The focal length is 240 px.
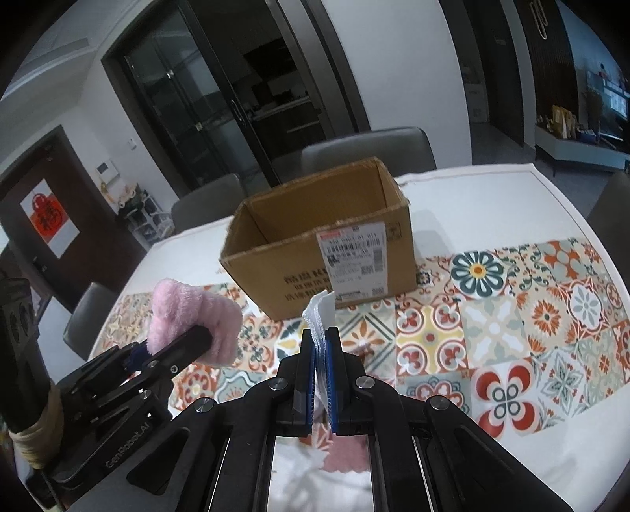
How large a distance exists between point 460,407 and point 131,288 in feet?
3.340

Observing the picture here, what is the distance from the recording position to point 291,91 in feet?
9.255

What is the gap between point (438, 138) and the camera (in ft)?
3.664

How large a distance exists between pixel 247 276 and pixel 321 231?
116 millimetres

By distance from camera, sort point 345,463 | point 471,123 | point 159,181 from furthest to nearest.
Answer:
point 471,123 → point 159,181 → point 345,463

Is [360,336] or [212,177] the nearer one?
[360,336]

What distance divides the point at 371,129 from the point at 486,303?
122.9 centimetres

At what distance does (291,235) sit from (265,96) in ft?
12.023

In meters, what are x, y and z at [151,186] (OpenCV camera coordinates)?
(-1.438, -0.726, 1.635)

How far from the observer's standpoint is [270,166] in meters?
1.553

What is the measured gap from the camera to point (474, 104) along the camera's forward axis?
214.8 centimetres

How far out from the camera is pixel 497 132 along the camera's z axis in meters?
2.034

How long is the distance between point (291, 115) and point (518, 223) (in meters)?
3.279

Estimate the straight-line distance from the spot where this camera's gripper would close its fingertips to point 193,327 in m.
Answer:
0.079

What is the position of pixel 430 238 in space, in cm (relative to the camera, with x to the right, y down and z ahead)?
(19.4, -5.7, 38.8)

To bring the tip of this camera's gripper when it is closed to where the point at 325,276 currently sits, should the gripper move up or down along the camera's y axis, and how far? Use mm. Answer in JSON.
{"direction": "up", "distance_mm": 30}

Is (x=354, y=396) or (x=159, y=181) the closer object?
(x=354, y=396)

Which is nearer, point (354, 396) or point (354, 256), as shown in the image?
point (354, 396)

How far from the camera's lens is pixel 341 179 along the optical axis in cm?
35.3

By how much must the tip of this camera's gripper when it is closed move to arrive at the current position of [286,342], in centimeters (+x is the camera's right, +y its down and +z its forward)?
(-4.9, 7.0, 22.3)

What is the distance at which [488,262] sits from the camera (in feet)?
1.018

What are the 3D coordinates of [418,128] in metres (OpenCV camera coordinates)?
(0.254, -0.364, 0.504)

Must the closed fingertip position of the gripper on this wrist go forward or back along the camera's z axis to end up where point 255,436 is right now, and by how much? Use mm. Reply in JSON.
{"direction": "back", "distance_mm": 73}

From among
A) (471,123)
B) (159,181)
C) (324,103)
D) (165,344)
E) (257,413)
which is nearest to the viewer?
(257,413)

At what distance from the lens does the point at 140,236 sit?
1.776 metres

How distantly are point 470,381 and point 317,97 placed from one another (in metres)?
1.639

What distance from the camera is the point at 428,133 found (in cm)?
110.6
